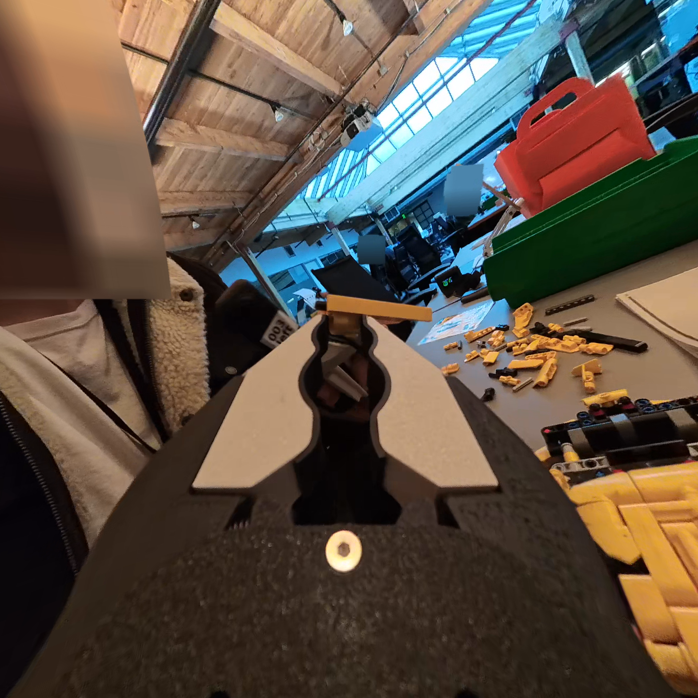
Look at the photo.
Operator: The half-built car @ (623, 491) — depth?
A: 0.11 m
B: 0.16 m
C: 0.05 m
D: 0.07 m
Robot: A
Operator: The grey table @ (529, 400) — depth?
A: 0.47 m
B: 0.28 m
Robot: B
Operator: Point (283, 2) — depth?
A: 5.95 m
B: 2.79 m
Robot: B
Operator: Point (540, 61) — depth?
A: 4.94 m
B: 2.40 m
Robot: A
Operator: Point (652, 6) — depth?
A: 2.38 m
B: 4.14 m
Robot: B
